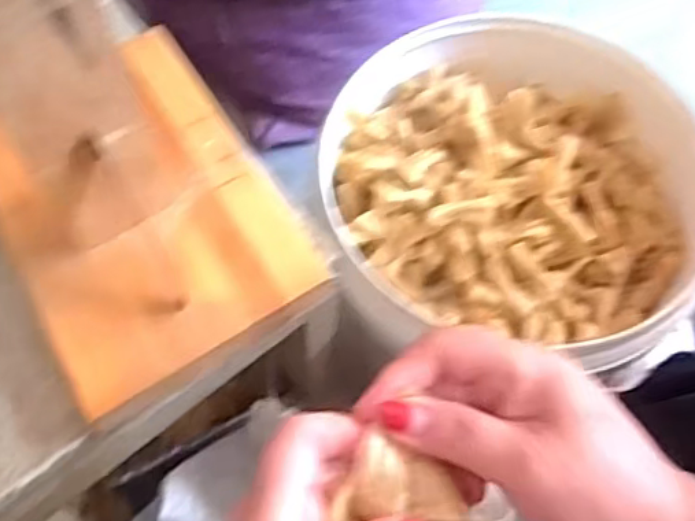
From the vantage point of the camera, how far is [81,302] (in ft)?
1.280

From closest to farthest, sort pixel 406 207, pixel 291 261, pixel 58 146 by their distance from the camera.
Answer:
pixel 58 146, pixel 291 261, pixel 406 207

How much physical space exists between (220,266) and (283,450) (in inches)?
5.32

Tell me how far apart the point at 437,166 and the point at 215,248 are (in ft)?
0.825

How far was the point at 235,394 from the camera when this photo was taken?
2.367ft

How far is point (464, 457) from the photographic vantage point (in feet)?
0.973

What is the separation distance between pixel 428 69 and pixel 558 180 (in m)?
0.152

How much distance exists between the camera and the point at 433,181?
596 mm

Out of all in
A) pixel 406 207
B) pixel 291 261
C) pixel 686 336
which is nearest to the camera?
pixel 291 261

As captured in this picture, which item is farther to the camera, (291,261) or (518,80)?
(518,80)

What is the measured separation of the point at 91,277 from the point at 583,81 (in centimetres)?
45.3

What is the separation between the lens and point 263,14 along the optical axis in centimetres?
90.3

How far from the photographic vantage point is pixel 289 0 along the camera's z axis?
884 millimetres

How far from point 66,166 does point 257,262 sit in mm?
111

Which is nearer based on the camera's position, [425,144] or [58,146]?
[58,146]

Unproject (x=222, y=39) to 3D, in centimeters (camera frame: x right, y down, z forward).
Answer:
(-15.6, -27.7, 94.3)

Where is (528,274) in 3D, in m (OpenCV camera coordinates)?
(0.135, 0.011, 0.590)

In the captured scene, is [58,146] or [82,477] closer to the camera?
[58,146]

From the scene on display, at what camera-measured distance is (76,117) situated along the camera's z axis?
31.9 cm

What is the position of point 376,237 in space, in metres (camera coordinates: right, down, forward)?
(0.021, -0.017, 0.576)

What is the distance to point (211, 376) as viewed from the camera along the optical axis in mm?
443

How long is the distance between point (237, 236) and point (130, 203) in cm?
6.3

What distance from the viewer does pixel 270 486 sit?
0.939ft
